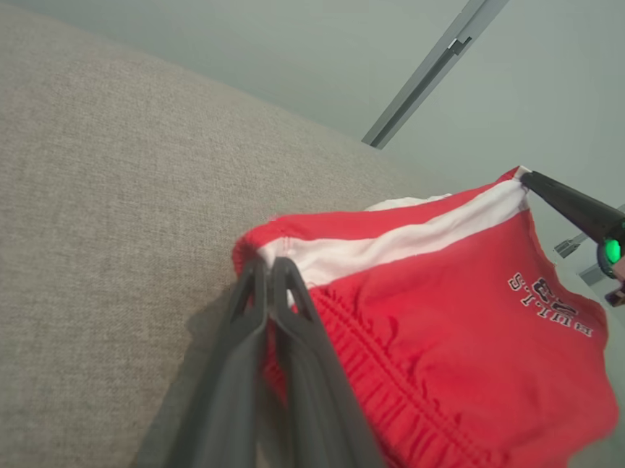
For this photo, is the surface at <302, 127> or the surface at <84, 224> closer to the camera? Tell me briefly.
=> Closer: the surface at <84, 224>
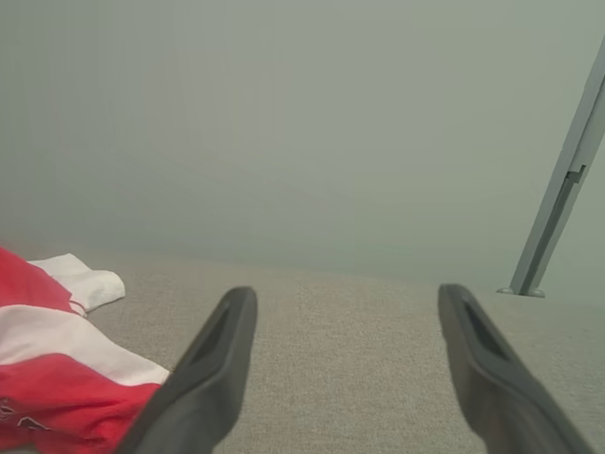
For this photo, is the surface at <119, 226> or the surface at <201, 307> closer to the camera? Tell me briefly.
=> Closer: the surface at <201, 307>
